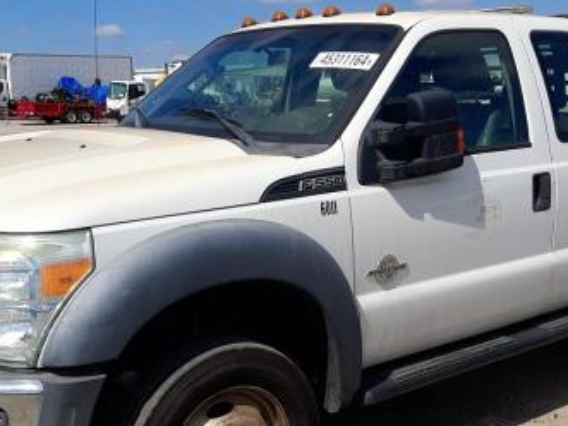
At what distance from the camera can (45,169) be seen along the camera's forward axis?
3352mm

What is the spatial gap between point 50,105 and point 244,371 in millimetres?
38755

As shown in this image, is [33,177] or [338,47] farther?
[338,47]

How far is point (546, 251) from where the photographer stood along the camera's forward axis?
445cm

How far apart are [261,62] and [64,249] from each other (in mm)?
1800

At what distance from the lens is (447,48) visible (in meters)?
4.16

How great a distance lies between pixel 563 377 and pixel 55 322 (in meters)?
3.51

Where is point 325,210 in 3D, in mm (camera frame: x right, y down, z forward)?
(160, -10, 3551)

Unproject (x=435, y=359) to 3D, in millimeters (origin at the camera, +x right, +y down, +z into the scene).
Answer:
(675, 655, 4060)

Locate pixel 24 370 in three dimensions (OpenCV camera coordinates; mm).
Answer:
(-823, 500, 2949)

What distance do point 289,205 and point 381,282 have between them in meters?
0.58

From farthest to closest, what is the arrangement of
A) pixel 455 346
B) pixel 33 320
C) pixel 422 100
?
pixel 455 346 > pixel 422 100 > pixel 33 320

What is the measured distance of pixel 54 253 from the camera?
2945mm

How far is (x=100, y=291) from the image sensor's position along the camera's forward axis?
9.71ft

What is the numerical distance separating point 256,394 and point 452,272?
1107 millimetres

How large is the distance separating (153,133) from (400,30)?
1.18m

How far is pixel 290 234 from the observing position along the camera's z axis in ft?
11.2

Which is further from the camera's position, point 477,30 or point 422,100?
point 477,30

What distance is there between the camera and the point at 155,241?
3107mm

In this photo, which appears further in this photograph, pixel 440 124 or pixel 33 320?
pixel 440 124

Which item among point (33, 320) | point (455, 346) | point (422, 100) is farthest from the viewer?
point (455, 346)

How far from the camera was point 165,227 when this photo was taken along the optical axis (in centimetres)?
316

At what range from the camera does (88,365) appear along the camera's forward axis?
9.65ft
